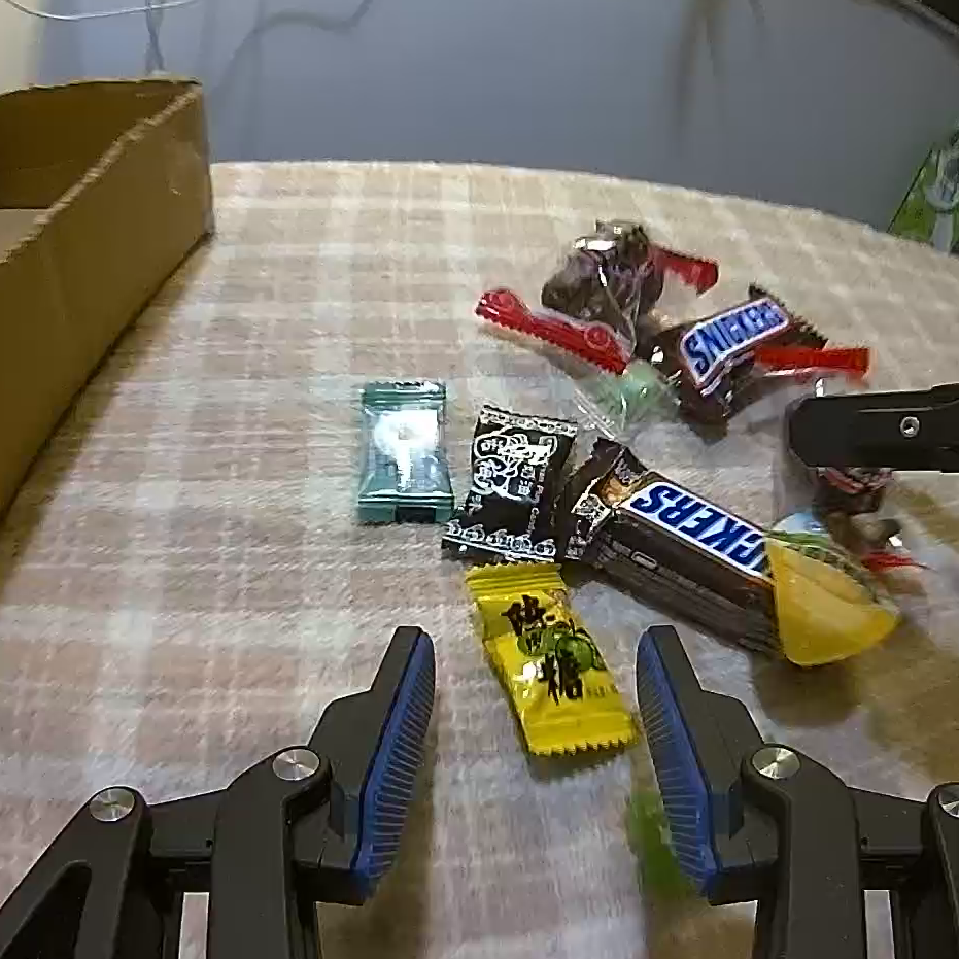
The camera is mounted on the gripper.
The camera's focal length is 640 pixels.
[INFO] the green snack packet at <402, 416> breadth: 0.9 in
